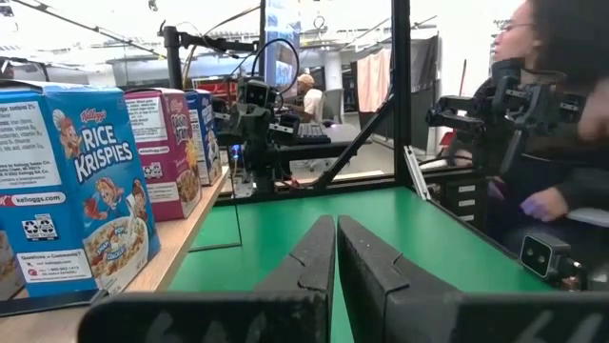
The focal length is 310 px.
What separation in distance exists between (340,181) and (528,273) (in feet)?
1.617

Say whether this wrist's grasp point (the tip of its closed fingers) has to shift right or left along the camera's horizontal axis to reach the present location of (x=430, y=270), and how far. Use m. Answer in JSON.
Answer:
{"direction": "right", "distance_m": 0.164}

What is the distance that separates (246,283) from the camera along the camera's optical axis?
444 mm

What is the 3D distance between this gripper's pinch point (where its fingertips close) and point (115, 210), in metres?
0.148

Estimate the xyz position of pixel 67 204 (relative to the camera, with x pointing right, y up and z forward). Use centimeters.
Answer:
(-12.1, -1.5, 15.3)

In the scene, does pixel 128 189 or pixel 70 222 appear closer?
pixel 70 222

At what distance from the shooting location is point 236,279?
17.91 inches

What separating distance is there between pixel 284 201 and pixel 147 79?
546.5cm

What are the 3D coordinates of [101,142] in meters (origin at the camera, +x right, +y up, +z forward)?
(-0.122, 0.019, 0.181)

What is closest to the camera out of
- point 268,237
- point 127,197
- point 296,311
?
point 296,311

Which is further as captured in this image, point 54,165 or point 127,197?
point 127,197

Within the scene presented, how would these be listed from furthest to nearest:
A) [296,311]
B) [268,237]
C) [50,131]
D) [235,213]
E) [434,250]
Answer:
[235,213] → [268,237] → [434,250] → [50,131] → [296,311]

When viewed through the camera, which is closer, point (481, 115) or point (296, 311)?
point (296, 311)

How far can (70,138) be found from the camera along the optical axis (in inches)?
6.16

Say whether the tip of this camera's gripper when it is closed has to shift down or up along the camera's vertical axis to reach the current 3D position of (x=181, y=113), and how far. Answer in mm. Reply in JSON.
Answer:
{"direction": "up", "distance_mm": 80}

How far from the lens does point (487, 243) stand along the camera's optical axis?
492 millimetres

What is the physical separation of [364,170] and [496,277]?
0.541 meters

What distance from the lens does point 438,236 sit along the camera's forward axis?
1.725 feet

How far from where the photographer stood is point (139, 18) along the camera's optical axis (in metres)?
4.451

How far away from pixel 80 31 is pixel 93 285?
17.643ft

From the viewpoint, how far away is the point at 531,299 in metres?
0.035

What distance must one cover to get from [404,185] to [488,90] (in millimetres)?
301

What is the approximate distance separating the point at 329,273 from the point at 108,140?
0.591ft

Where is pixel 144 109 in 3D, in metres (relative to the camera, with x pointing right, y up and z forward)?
(-0.139, 0.056, 0.262)

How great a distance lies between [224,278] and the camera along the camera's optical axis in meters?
0.461

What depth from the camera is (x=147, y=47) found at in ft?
16.026

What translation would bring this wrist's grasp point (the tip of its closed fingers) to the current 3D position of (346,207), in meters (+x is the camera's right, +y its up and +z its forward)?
(0.079, -0.055, 0.585)
